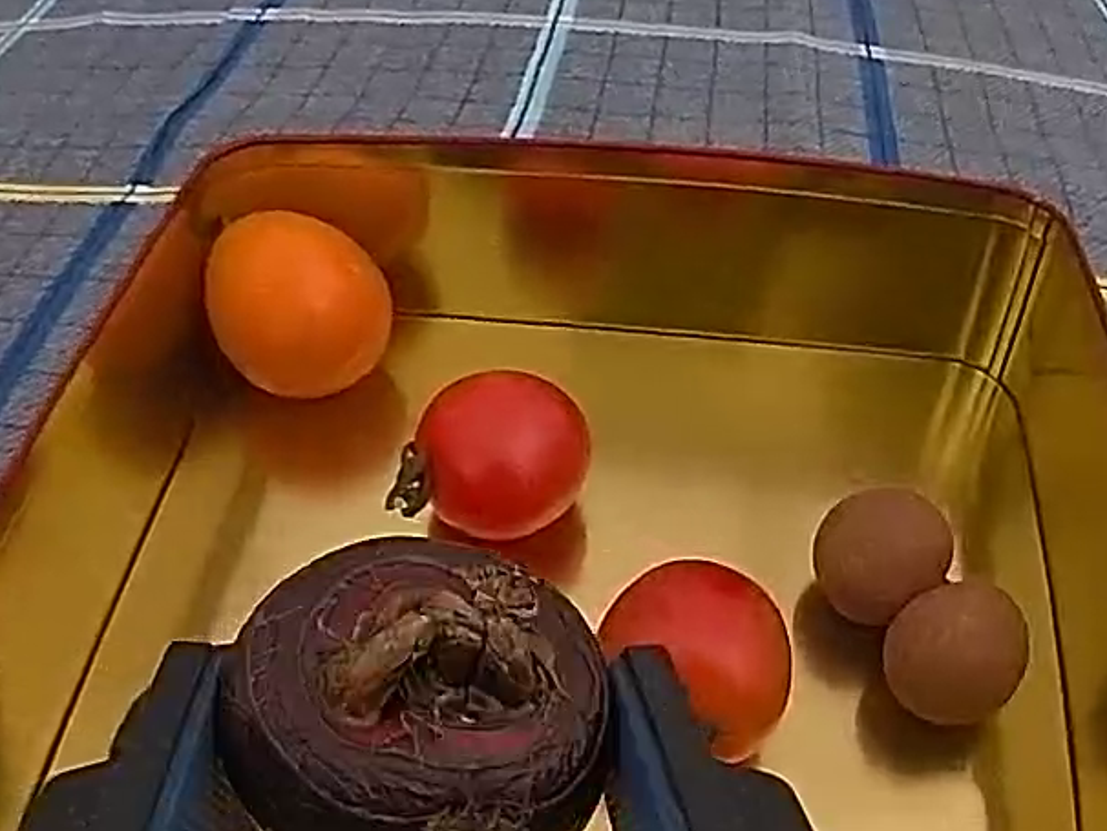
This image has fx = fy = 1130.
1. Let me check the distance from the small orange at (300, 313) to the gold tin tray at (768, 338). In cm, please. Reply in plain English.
Between the small orange at (300, 313) and the gold tin tray at (768, 338), the distance is 10 cm.
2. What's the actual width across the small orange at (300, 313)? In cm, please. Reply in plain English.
For the small orange at (300, 313), the width is 4 cm.
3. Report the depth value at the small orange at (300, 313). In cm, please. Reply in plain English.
The estimated depth of the small orange at (300, 313) from the camera is 22 cm.
